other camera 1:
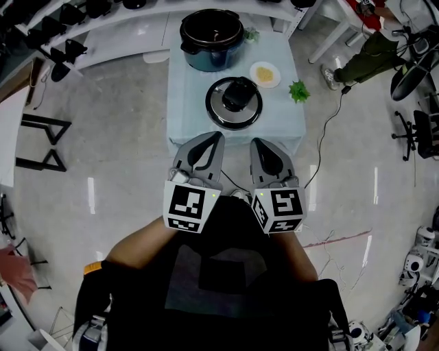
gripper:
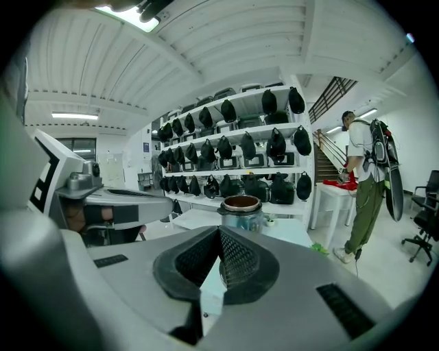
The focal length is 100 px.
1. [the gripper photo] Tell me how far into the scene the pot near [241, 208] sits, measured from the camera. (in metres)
0.51 metres
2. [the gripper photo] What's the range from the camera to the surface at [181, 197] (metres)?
1.50 metres
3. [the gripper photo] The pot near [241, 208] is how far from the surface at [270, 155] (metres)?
0.61 metres
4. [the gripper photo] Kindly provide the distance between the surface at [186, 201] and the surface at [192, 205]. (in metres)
0.85 metres
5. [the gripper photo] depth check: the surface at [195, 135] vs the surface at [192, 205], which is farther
The surface at [192, 205]
